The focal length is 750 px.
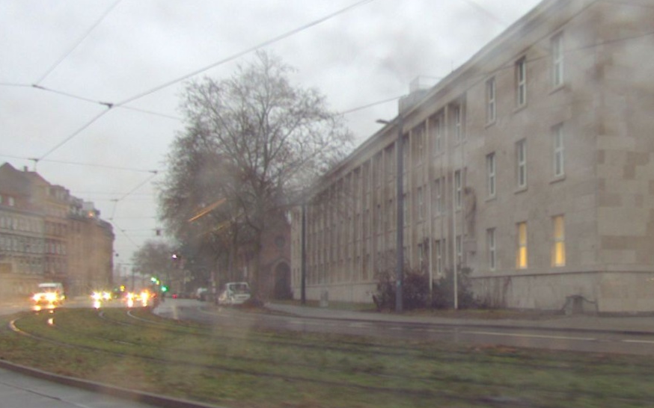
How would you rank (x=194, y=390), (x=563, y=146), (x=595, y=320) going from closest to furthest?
(x=194, y=390) → (x=595, y=320) → (x=563, y=146)

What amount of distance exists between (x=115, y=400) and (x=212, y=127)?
3917cm

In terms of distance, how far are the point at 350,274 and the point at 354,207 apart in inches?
250

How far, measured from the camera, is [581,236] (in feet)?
88.2

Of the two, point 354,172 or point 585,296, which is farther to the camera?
point 354,172

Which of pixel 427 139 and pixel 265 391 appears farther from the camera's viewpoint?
pixel 427 139

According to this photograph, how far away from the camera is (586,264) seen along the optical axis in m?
26.4

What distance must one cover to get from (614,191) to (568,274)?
3588 mm

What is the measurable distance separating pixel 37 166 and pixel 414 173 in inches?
1029

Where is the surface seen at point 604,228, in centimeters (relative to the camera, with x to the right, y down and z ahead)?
(985, 82, 2574)

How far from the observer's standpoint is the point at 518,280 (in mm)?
31757

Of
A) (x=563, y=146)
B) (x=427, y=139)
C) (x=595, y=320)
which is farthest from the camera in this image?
(x=427, y=139)

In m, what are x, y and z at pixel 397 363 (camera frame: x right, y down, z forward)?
(1.30, 2.83, 13.36)

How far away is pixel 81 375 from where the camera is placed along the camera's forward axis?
12.2 metres

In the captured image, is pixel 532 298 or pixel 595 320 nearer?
pixel 595 320

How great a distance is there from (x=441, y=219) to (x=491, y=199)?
8097 millimetres

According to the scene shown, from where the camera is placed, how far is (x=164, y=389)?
1029cm

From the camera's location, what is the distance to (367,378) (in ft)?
37.6

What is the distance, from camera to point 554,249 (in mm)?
29156

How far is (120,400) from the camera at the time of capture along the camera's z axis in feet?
32.4

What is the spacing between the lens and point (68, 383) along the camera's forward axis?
449 inches

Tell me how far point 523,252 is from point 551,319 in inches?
259

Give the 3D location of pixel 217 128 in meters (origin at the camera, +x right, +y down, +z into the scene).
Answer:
(-6.89, -4.67, 49.29)
